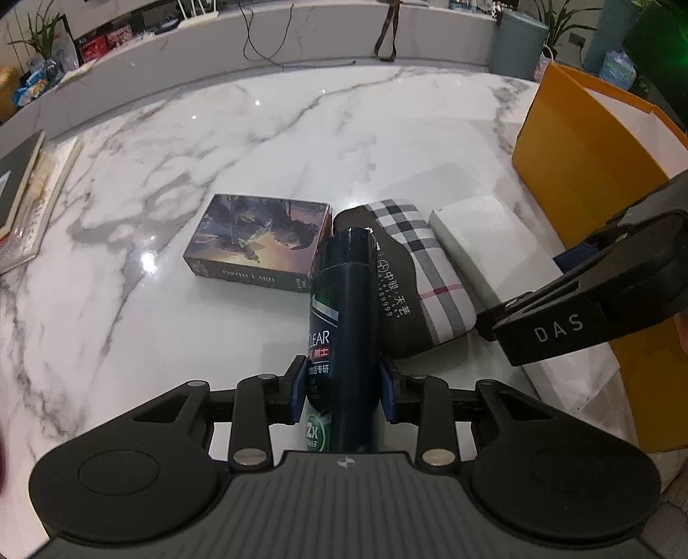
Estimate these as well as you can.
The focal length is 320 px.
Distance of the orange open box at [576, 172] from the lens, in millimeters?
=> 183
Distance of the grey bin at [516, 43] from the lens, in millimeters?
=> 1040
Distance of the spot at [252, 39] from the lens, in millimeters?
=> 1080
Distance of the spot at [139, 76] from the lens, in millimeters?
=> 1052
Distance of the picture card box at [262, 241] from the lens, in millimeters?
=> 186
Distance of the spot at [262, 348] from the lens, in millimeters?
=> 177
